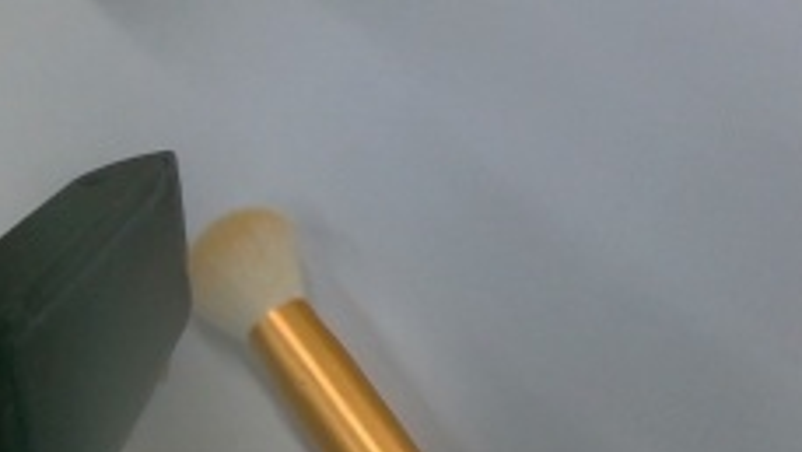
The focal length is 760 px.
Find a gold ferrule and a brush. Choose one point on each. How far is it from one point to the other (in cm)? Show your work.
Gold ferrule: pixel (351, 425), depth ≈ 16.0 cm
Brush: pixel (250, 299), depth ≈ 17.0 cm
Gap in the image plane ≈ 3.4 cm
Depth gap = 17.0 − 16.0 = 1.0 cm
Distance = √(gap in the image plane² + depth gap²) = √(3.4² + 1.0²) = 3.5 cm
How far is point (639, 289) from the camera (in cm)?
19.4
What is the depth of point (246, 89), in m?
0.229
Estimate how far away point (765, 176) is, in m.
0.212
